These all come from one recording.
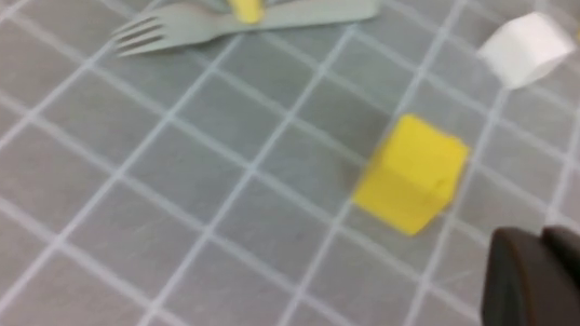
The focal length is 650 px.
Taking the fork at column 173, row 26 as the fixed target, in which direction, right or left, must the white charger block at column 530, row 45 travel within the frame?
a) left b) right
a
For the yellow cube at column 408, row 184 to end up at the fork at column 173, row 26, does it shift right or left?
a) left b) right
a
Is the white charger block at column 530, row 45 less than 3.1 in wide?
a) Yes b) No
a
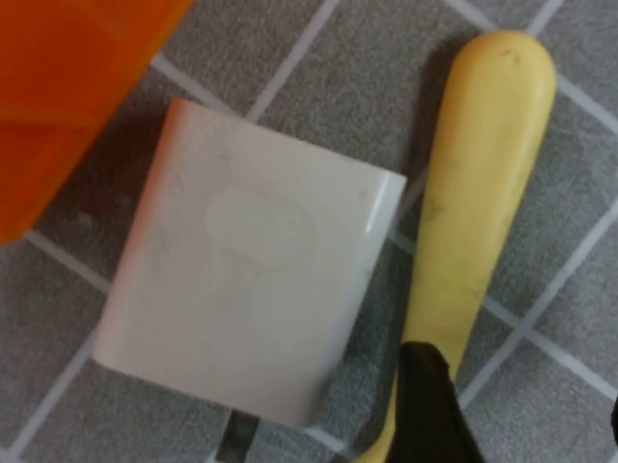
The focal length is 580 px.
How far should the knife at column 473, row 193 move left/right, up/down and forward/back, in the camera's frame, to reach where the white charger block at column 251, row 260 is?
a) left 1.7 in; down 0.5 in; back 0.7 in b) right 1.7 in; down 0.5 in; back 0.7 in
a
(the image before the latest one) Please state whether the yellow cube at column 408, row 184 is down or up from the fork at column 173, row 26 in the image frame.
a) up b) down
b
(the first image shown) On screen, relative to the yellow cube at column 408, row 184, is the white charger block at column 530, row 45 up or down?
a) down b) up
b
